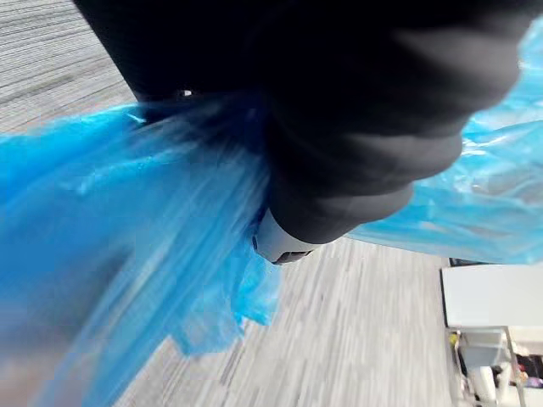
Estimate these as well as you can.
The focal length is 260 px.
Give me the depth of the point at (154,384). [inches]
22.2 in.

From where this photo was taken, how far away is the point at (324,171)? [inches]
2.7 in.

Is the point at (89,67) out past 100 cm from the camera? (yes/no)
No.

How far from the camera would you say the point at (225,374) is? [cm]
69.8 cm.

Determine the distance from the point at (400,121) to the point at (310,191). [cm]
3.3 cm.

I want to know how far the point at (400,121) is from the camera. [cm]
5.4 cm.

